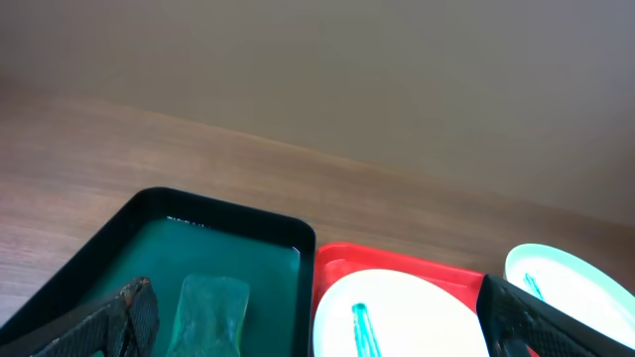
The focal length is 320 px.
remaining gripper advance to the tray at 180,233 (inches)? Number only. 8.1
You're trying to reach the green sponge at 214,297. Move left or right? left
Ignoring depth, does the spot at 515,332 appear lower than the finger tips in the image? yes
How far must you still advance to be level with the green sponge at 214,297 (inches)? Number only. 4.5
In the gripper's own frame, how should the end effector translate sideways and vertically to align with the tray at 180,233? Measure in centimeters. 14.4 to the left, then 12.6 down
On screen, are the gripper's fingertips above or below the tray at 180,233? below
